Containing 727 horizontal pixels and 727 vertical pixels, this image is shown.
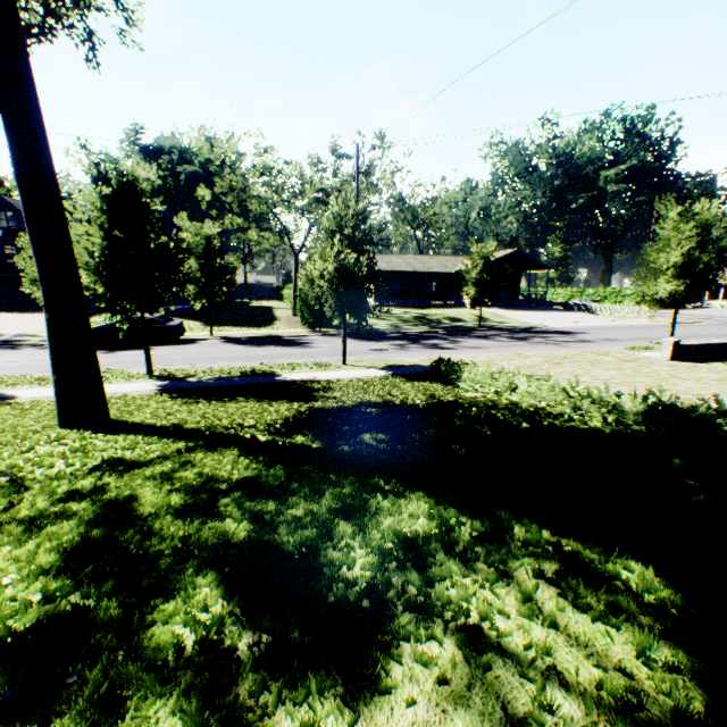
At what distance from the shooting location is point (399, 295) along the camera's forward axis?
4441cm

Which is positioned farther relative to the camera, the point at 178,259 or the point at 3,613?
the point at 178,259

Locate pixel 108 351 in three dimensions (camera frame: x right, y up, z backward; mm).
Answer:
(-12913, 604, -18406)

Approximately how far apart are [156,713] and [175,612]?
0.56m

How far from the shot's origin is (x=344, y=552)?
8.71 feet

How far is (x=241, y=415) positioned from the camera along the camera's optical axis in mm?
7539

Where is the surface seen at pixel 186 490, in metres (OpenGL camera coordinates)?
(-1.80, -1.29, -3.71)

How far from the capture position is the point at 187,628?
210 cm

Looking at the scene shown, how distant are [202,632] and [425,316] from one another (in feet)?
108

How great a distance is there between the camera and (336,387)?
10.6 metres

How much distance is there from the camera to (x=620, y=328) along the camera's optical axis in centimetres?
2761

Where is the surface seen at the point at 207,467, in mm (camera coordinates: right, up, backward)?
(-1843, -1226, -4289)

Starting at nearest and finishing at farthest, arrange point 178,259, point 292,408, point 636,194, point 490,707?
point 490,707 < point 292,408 < point 178,259 < point 636,194

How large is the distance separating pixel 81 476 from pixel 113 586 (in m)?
2.49

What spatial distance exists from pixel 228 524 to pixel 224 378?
10.1 meters

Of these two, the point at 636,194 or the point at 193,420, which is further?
the point at 636,194

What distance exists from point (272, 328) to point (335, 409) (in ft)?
71.0

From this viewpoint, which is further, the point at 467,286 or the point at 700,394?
the point at 467,286

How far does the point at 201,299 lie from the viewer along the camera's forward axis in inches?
911

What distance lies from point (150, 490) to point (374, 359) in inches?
485

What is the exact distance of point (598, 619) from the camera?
6.76 ft

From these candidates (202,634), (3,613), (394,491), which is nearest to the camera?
(202,634)

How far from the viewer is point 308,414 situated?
718 centimetres
